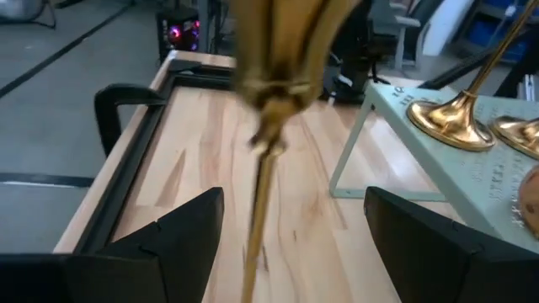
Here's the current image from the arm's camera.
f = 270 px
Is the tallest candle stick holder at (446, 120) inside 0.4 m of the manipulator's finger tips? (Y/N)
Y

